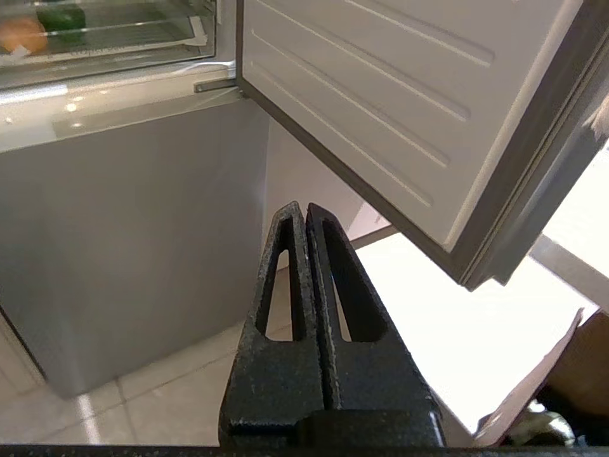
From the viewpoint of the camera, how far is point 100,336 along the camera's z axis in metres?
0.999

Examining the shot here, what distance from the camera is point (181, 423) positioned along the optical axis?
1105 millimetres

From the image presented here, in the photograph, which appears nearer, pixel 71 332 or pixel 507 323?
pixel 71 332

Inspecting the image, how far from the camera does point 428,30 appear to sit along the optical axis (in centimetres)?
41.8

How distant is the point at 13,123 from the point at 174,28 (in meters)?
0.334

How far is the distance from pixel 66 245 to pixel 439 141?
71.2 centimetres

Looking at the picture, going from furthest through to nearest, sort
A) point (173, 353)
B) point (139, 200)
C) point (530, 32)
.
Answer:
point (173, 353)
point (139, 200)
point (530, 32)

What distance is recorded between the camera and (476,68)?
38.7 centimetres

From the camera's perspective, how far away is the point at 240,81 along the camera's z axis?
0.793m

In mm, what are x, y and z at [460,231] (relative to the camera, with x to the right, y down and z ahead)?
(168, 4, 459)

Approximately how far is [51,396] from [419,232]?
1.138 metres

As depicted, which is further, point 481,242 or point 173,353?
point 173,353

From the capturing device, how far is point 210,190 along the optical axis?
2.979ft

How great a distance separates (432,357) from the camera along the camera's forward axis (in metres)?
1.374

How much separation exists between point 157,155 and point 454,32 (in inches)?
22.47

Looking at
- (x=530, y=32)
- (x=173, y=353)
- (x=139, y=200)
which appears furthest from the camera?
(x=173, y=353)

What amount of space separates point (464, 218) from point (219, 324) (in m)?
0.995

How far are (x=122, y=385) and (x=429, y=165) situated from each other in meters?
1.092

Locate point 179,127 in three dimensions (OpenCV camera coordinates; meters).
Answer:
(-0.239, -0.194, 0.764)

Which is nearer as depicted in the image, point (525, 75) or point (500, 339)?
point (525, 75)

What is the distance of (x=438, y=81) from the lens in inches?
16.75

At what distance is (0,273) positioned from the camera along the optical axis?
730 millimetres

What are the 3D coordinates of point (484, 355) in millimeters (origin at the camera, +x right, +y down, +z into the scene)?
(598, 425, 1415)
